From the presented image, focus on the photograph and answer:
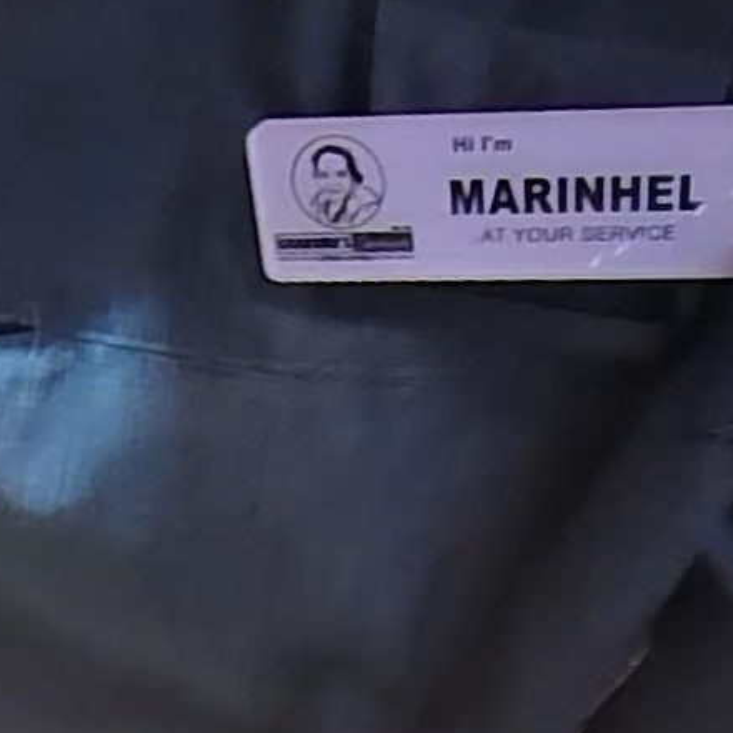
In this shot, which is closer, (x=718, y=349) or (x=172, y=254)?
(x=718, y=349)

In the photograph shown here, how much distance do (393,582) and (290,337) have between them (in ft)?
0.17

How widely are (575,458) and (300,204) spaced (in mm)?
63

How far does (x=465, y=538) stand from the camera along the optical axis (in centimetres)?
19.7

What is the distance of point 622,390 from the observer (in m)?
0.18

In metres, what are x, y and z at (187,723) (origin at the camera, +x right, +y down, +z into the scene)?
(-0.039, 0.079, 0.245)

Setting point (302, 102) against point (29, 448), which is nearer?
point (302, 102)

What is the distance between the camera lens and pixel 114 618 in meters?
0.23

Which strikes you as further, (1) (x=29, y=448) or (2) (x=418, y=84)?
(1) (x=29, y=448)

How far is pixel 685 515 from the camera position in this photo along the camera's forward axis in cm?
17.1

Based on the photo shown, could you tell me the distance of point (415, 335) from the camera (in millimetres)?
185

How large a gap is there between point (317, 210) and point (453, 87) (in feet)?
0.09

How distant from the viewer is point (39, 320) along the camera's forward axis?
0.658 ft

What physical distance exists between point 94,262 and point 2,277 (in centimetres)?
1.7

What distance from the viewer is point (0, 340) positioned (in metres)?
0.20

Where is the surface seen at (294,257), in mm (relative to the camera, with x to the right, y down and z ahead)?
(-11, -17, 177)

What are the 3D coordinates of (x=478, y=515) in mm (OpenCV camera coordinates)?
(20, 27, 195)

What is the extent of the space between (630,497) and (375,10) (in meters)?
0.09

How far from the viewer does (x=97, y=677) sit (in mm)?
250

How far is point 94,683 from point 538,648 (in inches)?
4.43

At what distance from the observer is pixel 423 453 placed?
191mm
